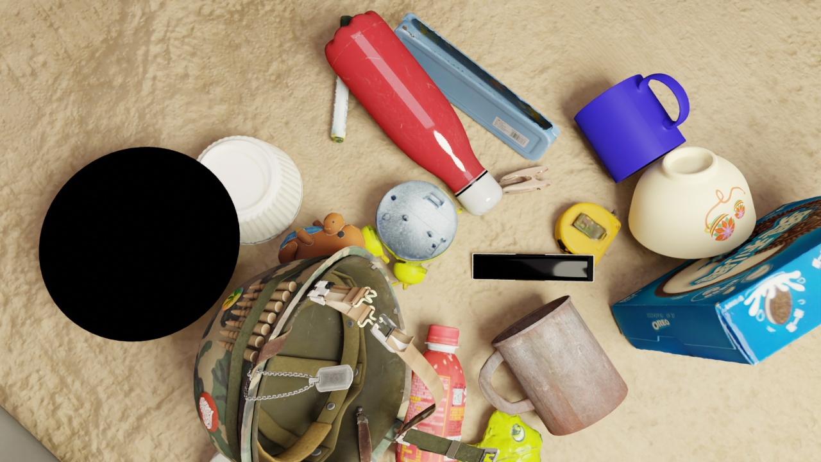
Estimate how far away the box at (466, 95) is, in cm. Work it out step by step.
Edges: (395, 29), (548, 148)
Physical size ≈ 20.9 cm
Size in the image = √((548 - 395)² + (148 - 29)²) = 194 px
Focal length ≈ 590 px
Depth = focal length × physical size / size in the image = 590 × 20.9 / 194 = 63.6 cm
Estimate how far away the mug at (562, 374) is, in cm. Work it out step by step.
Edges: (513, 323), (581, 430)
Physical size ≈ 12.3 cm
Size in the image = √((581 - 513)² + (430 - 323)²) = 127 px
Depth = focal length × physical size / size in the image = 590 × 12.3 / 127 = 57.1 cm
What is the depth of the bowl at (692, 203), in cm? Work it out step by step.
Edges: (628, 213), (756, 213)
Physical size ≈ 12.6 cm
Size in the image = 756 - 628 = 128 px
Depth = focal length × physical size / size in the image = 590 × 12.6 / 128 = 58.1 cm
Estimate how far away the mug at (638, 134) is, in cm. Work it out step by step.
Edges: (592, 148), (685, 92)
Physical size ≈ 11.2 cm
Size in the image = √((685 - 592)² + (148 - 92)²) = 109 px
Depth = focal length × physical size / size in the image = 590 × 11.2 / 109 = 60.6 cm
